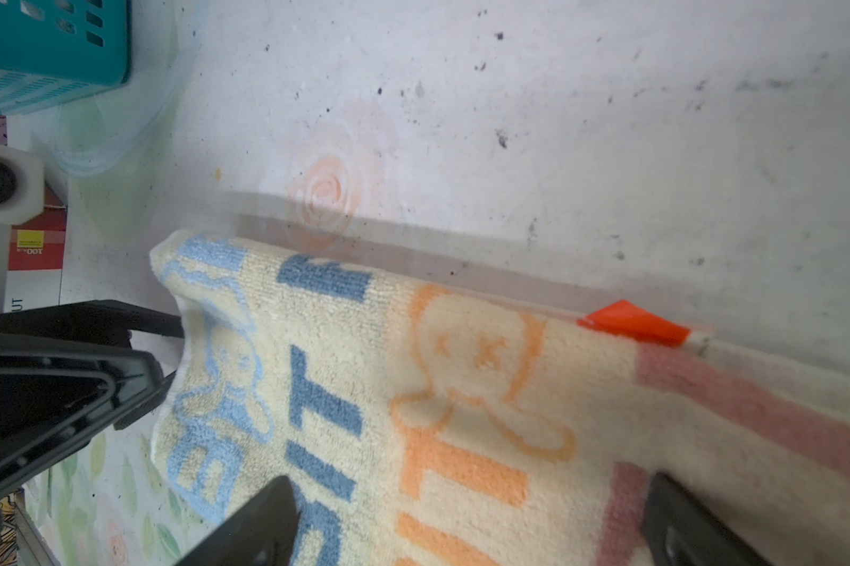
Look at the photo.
Question: Suppose the green basket at pixel (49, 2) gets bumped leftward in the photo. Does that move it toward the centre?
Answer: no

Question: If the green basket at pixel (49, 2) were pushed to the left in the image, would it end up nearer the photo's centre?
Answer: no

